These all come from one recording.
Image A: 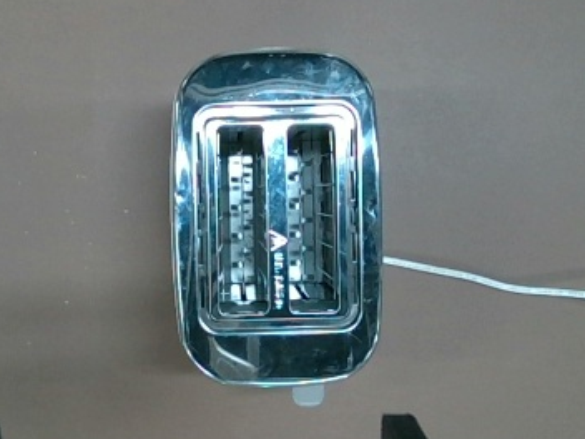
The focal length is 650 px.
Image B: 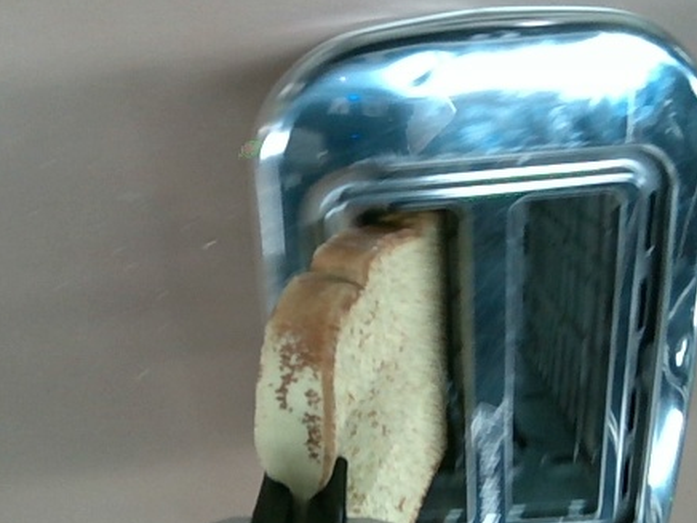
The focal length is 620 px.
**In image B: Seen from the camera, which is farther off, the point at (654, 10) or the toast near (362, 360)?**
point at (654, 10)

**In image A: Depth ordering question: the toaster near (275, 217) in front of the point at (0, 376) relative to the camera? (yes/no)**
yes

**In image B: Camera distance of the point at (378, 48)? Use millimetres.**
188

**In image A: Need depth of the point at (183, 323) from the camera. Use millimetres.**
478

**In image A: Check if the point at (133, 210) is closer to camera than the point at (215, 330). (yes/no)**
no

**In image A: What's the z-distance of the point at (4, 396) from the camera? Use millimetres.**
638

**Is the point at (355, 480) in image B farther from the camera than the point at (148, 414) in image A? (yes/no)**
no

